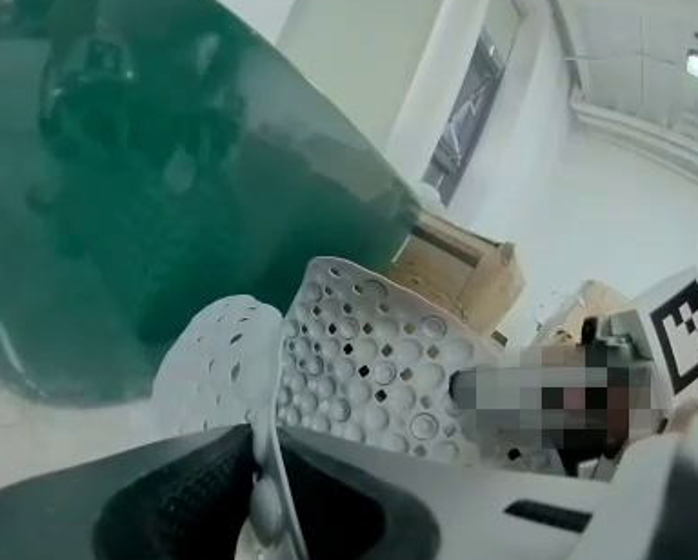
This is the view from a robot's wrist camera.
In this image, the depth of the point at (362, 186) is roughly 408 millimetres.
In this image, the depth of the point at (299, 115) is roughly 264 millimetres.
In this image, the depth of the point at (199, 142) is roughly 205 millimetres.
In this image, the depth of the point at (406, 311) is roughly 213 millimetres.
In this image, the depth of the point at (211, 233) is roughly 266 millimetres.
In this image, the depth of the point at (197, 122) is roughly 194 millimetres.
